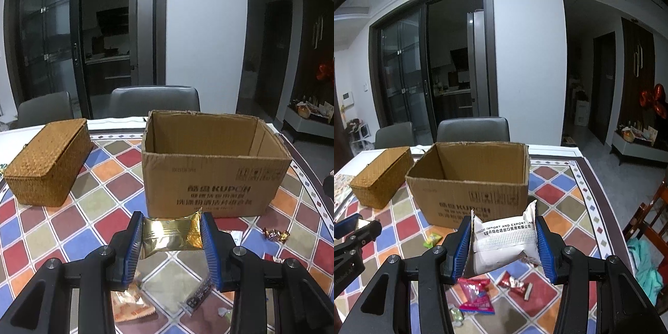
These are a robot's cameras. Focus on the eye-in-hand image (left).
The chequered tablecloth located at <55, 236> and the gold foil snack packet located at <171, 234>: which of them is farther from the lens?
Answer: chequered tablecloth
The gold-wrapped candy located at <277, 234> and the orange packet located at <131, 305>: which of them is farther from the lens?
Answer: gold-wrapped candy
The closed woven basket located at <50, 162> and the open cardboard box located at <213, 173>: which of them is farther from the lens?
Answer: closed woven basket
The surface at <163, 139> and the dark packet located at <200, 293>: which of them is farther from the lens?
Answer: surface at <163, 139>
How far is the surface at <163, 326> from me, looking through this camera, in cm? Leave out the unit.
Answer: 18.1
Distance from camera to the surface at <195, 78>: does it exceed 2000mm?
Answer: Nope
